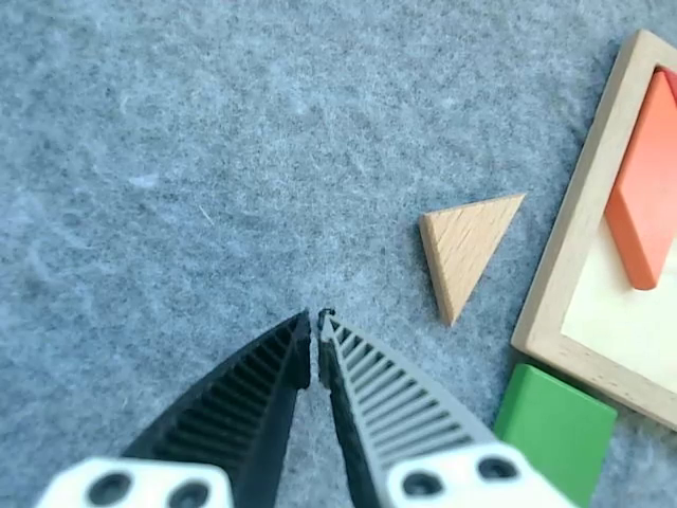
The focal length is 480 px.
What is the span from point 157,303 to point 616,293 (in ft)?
0.471

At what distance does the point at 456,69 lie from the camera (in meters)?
0.158

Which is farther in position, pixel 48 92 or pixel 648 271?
pixel 648 271

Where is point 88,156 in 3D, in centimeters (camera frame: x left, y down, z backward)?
(6.9, -2.7, -13.2)

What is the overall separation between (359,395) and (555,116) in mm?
124

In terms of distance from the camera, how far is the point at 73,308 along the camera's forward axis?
12.7 cm

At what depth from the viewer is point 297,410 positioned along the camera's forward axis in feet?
0.434

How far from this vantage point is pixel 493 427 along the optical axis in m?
0.145

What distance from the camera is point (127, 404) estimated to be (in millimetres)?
126

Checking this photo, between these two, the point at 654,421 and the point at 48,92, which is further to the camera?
the point at 654,421

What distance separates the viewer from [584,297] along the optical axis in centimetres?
15.5

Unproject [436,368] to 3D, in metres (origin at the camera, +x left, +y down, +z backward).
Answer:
(-0.030, 0.035, -0.145)

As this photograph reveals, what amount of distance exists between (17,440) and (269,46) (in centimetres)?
12.8

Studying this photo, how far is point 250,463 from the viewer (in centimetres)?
7.9

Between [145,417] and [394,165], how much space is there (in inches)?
3.98

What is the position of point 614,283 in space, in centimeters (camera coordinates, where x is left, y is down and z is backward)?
(-9.1, 0.9, -15.8)

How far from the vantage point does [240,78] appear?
14.3 cm

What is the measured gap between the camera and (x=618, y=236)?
0.520 feet

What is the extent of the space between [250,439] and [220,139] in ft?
0.289

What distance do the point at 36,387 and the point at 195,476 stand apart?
76 mm

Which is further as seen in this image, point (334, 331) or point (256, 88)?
point (256, 88)
